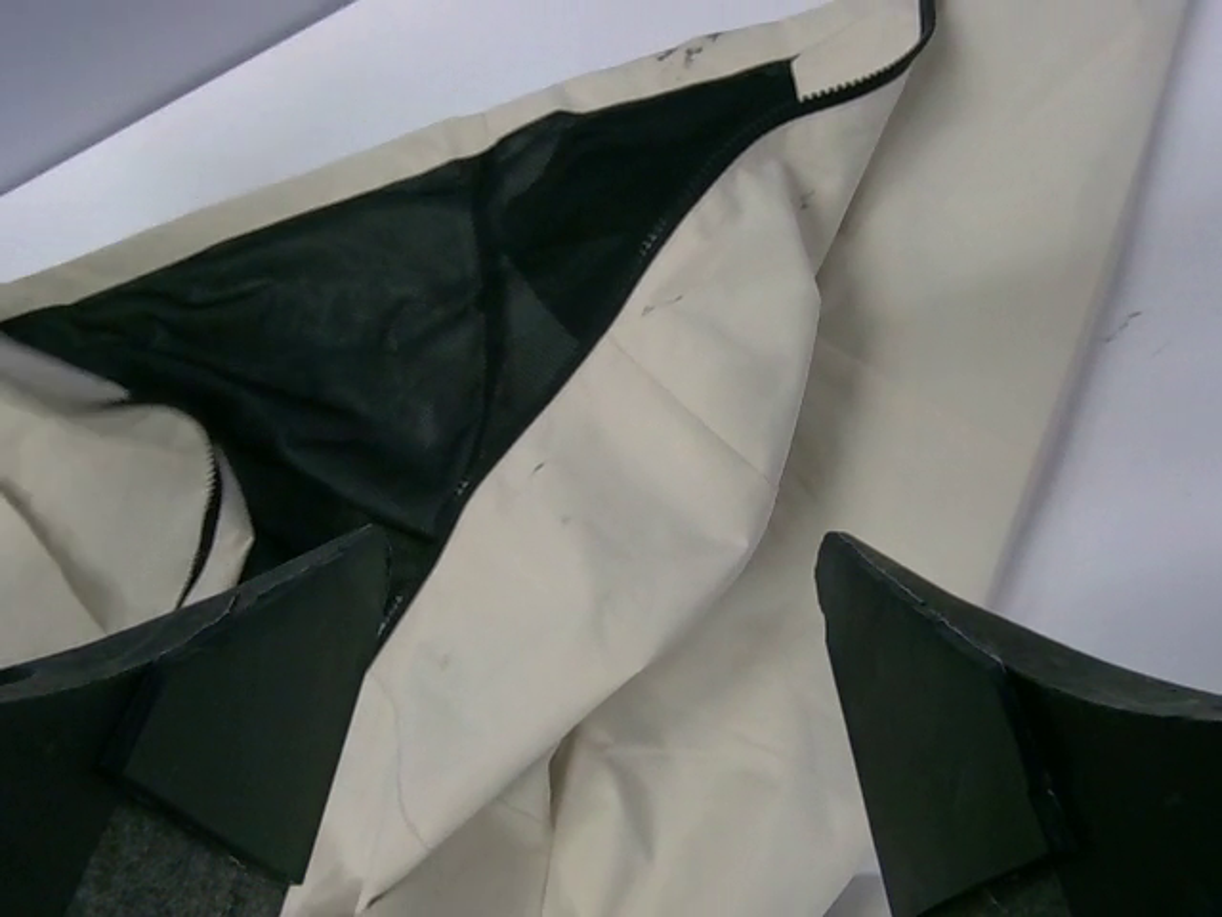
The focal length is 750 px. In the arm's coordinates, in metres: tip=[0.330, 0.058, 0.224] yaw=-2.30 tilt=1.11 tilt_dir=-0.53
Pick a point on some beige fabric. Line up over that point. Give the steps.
Beige fabric: at (680, 753)
Where the gripper would land: (777, 578)
Error right in the picture ≈ -0.039 m
Error up in the picture ≈ -0.071 m
Picture right, in the arm's axes = (cos(yaw), sin(yaw)) = (cos(-2.30), sin(-2.30)) = (-0.666, -0.746)
Picture up, in the arm's axes = (-sin(yaw), cos(yaw)) = (0.746, -0.666)
Move = error right × picture right + error up × picture up = -0.039 × (-0.666, -0.746) + (-0.071) × (0.746, -0.666) = (-0.027, 0.076) m
Target = tip + move = (0.330, 0.058) + (-0.027, 0.076) = (0.303, 0.134) m
Distance to move = √((-0.027)² + 0.076²) = 0.081 m
Lined up already (within 0.02 m)? 0.081 ≥ 0.02, so no
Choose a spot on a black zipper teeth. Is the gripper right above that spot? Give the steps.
Black zipper teeth: at (210, 524)
Where the gripper would land: (777, 578)
Error right in the picture ≈ -0.287 m
Error up in the picture ≈ 0.029 m
Picture right, in the arm's axes = (cos(yaw), sin(yaw)) = (cos(-2.30), sin(-2.30)) = (-0.666, -0.746)
Picture up, in the arm's axes = (-sin(yaw), cos(yaw)) = (0.746, -0.666)
Move = error right × picture right + error up × picture up = -0.287 × (-0.666, -0.746) + 0.029 × (0.746, -0.666) = (0.213, 0.195) m
Target = tip + move = (0.330, 0.058) + (0.213, 0.195) = (0.543, 0.253) m
Distance to move = √(0.213² + 0.195²) = 0.289 m
Lined up (within 0.02 m)? 0.289 ≥ 0.02, so no
